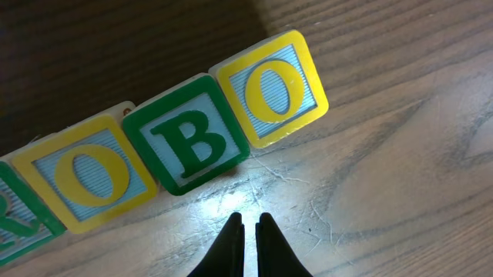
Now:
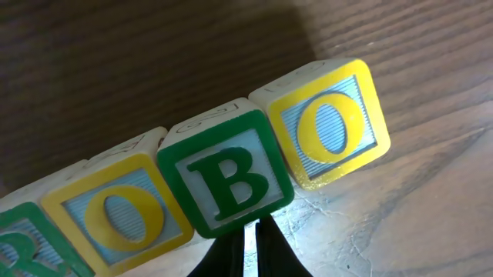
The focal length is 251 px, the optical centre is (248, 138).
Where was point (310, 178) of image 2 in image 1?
[259, 136]
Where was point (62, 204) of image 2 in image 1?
[32, 163]
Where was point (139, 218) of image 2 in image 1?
[106, 175]
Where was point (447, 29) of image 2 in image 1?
[384, 11]
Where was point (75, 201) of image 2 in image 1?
[45, 161]
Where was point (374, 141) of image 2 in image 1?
[315, 103]
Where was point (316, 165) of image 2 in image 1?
[265, 125]
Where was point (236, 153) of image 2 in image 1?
[193, 116]
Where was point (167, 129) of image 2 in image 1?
[135, 104]
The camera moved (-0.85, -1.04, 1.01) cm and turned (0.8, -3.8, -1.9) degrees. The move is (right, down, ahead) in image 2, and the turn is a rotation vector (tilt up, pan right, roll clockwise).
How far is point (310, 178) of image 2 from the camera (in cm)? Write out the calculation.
In image 1: (259, 136)
Lens distortion: small
Corrected for the turn = (259, 136) rotated by (-0.8, 3.8, 1.9) degrees = (276, 140)
Disparity in y = 140 - 178 = -38 px
Pixels from centre = 140 - 138 = 2 px
Depth = (focal length * move down - pixels from centre * move ahead) / disparity = (251 * (-1.04) - 2 * 1.01) / (-38) = (-261.04 - 2.02) / (-38) = -263.06 / (-38) = 6.9 cm
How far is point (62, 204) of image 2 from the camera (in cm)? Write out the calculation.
In image 1: (32, 163)
Lens distortion: small
Corrected for the turn = (32, 163) rotated by (-0.8, 3.8, 1.9) degrees = (58, 159)
Disparity in y = 159 - 204 = -45 px
Pixels from centre = 159 - 138 = 21 px
Depth = (focal length * move down - pixels from centre * move ahead) / disparity = (251 * (-1.04) - 21 * 1.01) / (-45) = (-261.04 - 21.21) / (-45) = -282.25 / (-45) = 6.3 cm
